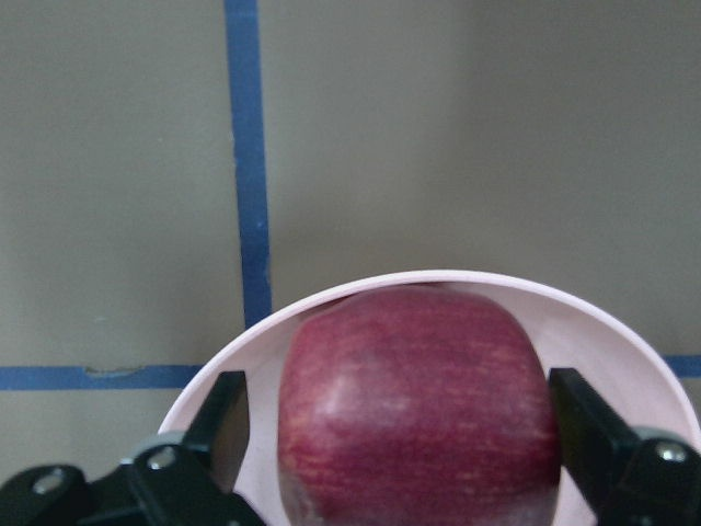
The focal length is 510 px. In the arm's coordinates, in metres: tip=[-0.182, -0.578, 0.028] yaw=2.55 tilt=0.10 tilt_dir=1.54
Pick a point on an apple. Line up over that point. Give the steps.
Apple: pixel (417, 421)
Where the gripper would land: (396, 385)
Error right in the image ≈ -0.001 m
Error up in the image ≈ 0.019 m (measured parallel to the ground, though from here the point appears below the landing spot)
Image right, in the arm's axes = (cos(yaw), sin(yaw)) = (cos(2.55), sin(2.55)) = (-0.830, 0.558)
Image up, in the arm's axes = (-sin(yaw), cos(yaw)) = (-0.558, -0.830)
Move = error right × image right + error up × image up = -0.001 × (-0.830, 0.558) + 0.019 × (-0.558, -0.830) = (-0.010, -0.016) m
Target = tip + move = (-0.182, -0.578) + (-0.010, -0.016) = (-0.192, -0.594) m
Length of the move = √((-0.010)² + (-0.016)²) = 0.019 m
Lined up before the move (within 0.02 m)? 0.019 < 0.02, so yes
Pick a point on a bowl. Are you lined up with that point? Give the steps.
Bowl: pixel (573, 333)
Where the gripper would land: (396, 385)
Error right in the image ≈ 0.060 m
Error up in the image ≈ 0.010 m
Image right, in the arm's axes = (cos(yaw), sin(yaw)) = (cos(2.55), sin(2.55)) = (-0.830, 0.558)
Image up, in the arm's axes = (-sin(yaw), cos(yaw)) = (-0.558, -0.830)
Move = error right × image right + error up × image up = 0.060 × (-0.830, 0.558) + 0.010 × (-0.558, -0.830) = (-0.055, 0.025) m
Target = tip + move = (-0.182, -0.578) + (-0.055, 0.025) = (-0.237, -0.553) m
Length of the move = √((-0.055)² + 0.025²) = 0.060 m
Lined up (within 0.02 m)? 0.060 ≥ 0.02, so no
